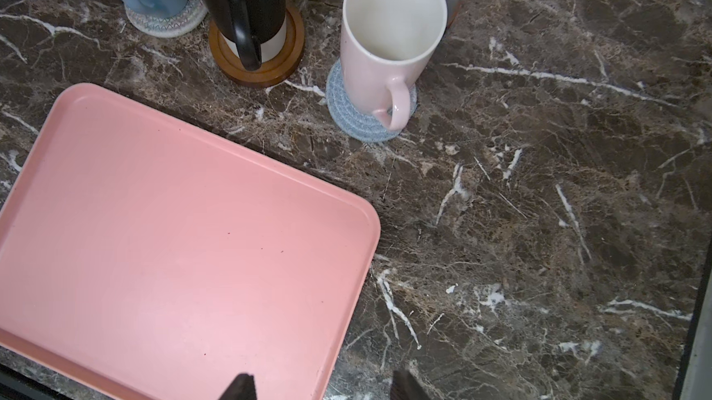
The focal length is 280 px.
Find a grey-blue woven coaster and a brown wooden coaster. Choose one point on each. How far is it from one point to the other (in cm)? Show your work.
Grey-blue woven coaster: at (358, 125), depth ~ 31.0 cm
Brown wooden coaster: at (276, 69), depth ~ 31.0 cm
Gap in the image plane ~ 11.0 cm
Depth gap = 31.0 - 31.0 = 0.0 cm
Total distance = sqrt(gap in the image plane**2 + depth gap**2) = sqrt(11.0**2 + 0.0**2) = 11.0 cm
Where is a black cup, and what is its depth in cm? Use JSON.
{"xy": [246, 10], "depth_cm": 22.7}
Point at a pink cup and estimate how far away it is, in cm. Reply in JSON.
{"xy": [394, 26], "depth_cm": 25.6}
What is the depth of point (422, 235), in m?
0.304
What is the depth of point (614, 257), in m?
0.305
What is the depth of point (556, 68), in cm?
32.7
